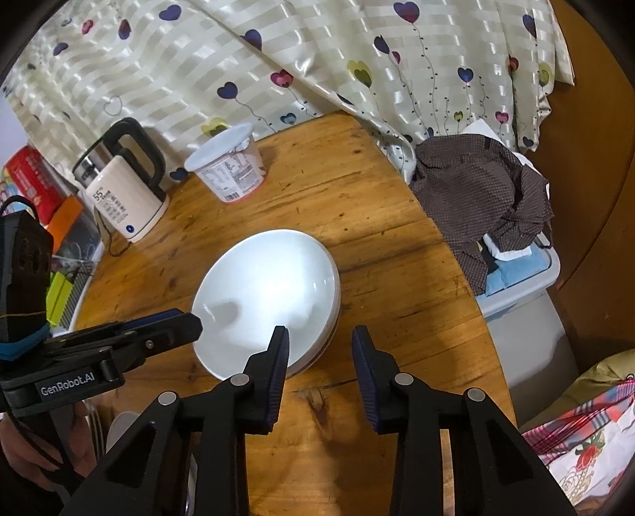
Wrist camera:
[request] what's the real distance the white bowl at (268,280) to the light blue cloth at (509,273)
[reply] 54.4 centimeters
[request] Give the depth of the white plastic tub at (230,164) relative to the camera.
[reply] 29.1 centimeters
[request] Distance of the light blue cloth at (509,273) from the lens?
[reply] 43.5 centimeters
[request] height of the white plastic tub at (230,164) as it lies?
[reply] 8.9 centimeters
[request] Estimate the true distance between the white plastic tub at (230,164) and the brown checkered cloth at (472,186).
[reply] 47.2 centimeters
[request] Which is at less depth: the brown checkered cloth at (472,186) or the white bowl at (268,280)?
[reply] the white bowl
